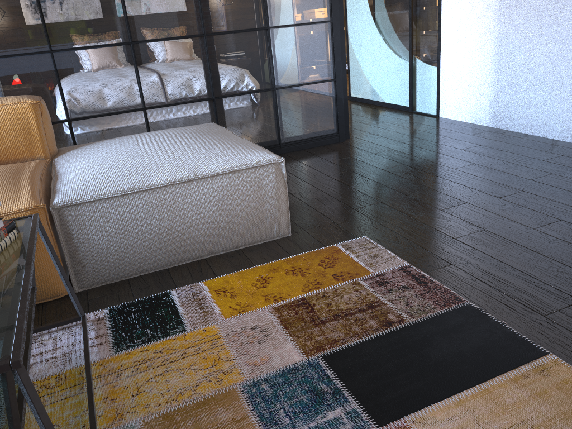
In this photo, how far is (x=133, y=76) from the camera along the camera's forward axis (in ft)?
9.49

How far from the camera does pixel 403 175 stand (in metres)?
2.73

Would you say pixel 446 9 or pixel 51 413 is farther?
pixel 446 9

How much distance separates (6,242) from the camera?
1.20 metres

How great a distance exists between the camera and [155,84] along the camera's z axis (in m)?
2.95

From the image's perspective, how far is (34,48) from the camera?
2.65 metres

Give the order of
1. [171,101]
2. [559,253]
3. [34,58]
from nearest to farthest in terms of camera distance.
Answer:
[559,253], [34,58], [171,101]

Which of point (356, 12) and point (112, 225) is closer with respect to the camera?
point (112, 225)

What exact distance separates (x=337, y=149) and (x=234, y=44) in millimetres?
953

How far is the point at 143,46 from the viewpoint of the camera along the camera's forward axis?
9.39 feet

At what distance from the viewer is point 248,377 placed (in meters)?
1.28

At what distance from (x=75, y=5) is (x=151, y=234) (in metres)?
1.60

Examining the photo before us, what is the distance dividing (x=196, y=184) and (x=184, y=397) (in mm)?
862

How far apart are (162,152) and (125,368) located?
38.0 inches

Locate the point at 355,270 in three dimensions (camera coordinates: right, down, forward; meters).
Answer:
(0.25, 0.19, 1.76)

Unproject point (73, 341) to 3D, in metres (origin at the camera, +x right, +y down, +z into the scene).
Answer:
(-0.65, 0.38, 1.51)

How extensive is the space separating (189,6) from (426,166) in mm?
1663

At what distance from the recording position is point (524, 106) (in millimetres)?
3251

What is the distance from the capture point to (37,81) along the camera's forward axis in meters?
2.71

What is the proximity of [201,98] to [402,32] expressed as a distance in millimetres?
2056

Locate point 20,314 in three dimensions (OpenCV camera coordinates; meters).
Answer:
(-0.48, 0.17, 0.89)

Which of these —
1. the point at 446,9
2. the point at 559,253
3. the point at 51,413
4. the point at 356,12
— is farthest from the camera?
the point at 356,12
